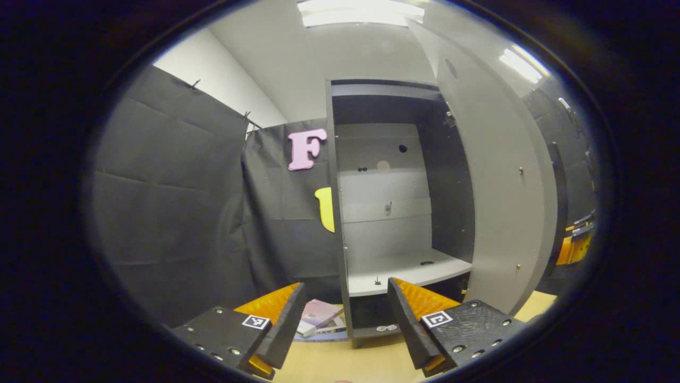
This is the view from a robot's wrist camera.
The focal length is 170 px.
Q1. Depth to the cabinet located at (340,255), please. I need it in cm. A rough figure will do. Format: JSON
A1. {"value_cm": 34}

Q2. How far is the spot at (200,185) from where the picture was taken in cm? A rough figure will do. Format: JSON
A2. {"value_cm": 69}

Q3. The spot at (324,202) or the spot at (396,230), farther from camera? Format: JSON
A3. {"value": "spot at (324,202)"}

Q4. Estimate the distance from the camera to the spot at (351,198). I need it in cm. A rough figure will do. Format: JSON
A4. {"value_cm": 65}

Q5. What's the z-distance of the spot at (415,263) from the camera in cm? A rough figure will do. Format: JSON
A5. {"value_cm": 49}

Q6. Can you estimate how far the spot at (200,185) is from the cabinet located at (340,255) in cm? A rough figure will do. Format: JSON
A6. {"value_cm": 86}

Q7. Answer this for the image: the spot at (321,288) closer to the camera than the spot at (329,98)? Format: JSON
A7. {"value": false}

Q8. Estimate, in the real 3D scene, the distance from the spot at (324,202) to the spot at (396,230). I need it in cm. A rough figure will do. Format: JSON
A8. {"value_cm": 51}

